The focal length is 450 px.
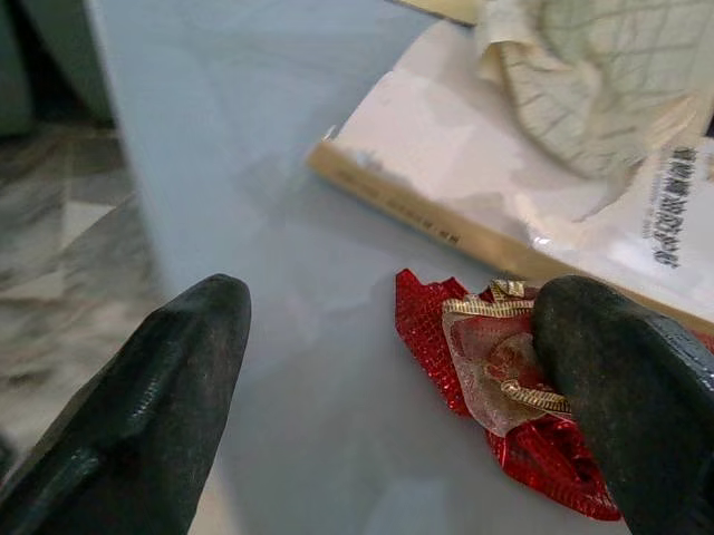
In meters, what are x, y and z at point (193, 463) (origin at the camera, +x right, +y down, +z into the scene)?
(-0.025, 0.030, 0.068)

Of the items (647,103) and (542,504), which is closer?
(542,504)

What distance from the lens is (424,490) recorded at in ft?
0.310

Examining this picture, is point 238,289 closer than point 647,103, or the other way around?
point 238,289

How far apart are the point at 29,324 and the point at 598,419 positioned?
3.329ft

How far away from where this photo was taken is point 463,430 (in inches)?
4.07

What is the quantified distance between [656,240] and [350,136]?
96 millimetres

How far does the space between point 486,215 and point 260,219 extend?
0.065 meters

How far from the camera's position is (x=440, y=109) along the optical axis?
0.496 feet

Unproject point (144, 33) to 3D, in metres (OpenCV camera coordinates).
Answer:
(-0.082, -0.089, 0.173)

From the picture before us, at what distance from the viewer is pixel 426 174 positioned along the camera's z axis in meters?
0.133

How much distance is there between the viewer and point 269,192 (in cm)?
13.7

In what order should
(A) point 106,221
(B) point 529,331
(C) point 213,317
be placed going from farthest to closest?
(A) point 106,221
(B) point 529,331
(C) point 213,317

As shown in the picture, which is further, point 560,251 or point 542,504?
point 560,251

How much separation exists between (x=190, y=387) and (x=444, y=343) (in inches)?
2.35

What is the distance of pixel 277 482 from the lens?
3.59 inches

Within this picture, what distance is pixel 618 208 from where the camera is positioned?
139 mm

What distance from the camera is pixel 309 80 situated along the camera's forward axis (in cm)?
17.2

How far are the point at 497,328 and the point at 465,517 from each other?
40 mm

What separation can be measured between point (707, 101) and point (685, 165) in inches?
0.79

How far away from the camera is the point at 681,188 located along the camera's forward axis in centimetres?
14.6

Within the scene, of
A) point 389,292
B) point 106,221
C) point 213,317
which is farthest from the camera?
point 106,221

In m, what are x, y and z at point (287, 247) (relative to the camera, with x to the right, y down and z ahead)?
(-0.019, -0.004, 0.126)
